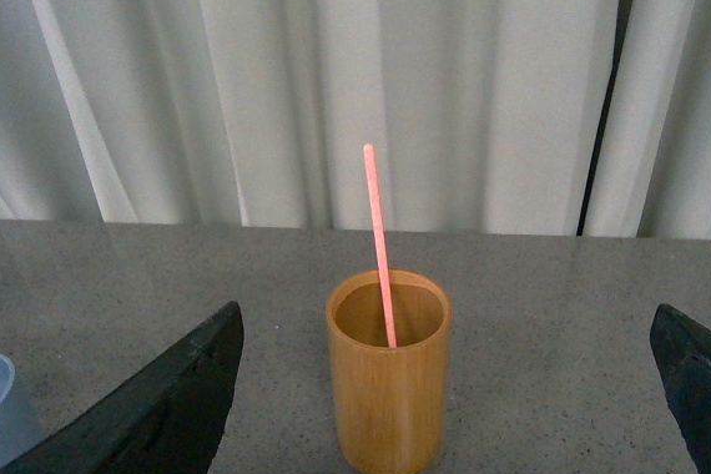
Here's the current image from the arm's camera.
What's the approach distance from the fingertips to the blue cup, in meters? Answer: 0.12
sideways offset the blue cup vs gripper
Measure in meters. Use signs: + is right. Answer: -0.25
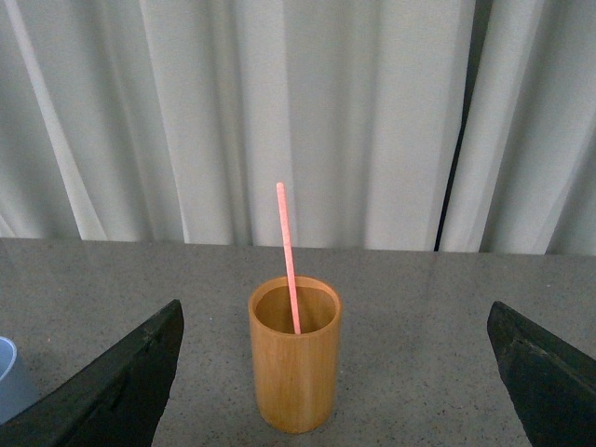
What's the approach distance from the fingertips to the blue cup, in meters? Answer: 0.13
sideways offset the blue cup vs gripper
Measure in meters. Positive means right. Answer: -0.25
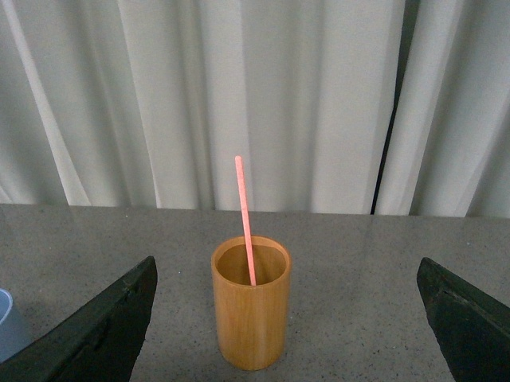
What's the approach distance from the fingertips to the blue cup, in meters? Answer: 0.12
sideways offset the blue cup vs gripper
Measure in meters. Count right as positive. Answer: -0.25
